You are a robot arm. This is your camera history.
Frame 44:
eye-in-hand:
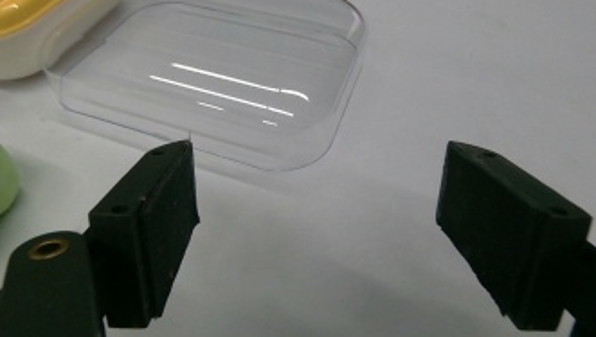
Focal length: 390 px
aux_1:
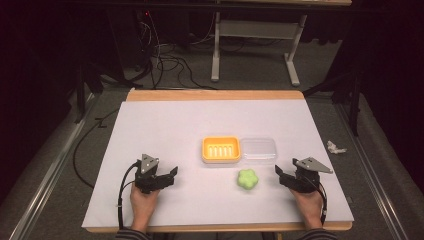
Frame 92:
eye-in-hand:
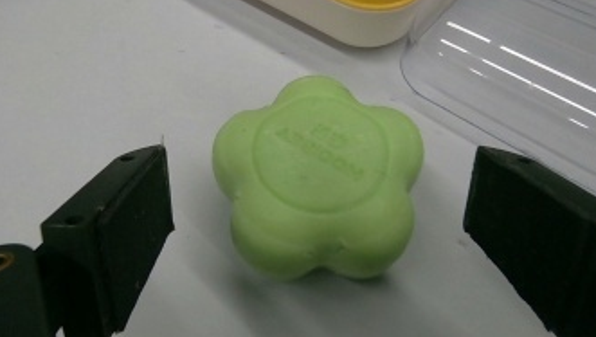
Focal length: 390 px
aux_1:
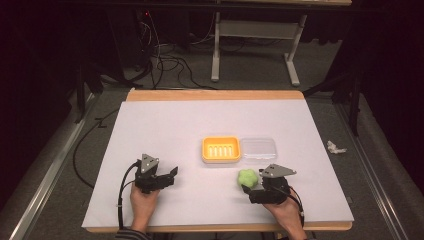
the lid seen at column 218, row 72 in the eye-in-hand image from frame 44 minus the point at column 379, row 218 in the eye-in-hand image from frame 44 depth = 4 cm
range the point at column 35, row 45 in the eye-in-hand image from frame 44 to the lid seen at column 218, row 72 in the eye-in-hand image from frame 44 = 8 cm
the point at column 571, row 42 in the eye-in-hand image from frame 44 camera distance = 21 cm
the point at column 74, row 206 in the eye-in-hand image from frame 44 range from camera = 14 cm
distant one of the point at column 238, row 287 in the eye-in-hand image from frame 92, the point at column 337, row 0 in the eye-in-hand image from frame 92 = the point at column 337, row 0 in the eye-in-hand image from frame 92
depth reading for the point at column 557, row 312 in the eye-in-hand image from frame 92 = 7 cm
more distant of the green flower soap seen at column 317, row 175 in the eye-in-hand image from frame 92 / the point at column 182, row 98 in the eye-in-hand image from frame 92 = the point at column 182, row 98 in the eye-in-hand image from frame 92
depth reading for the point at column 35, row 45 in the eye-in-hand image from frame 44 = 16 cm
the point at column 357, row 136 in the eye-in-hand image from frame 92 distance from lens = 11 cm
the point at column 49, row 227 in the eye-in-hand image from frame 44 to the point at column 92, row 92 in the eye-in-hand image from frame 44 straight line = 7 cm
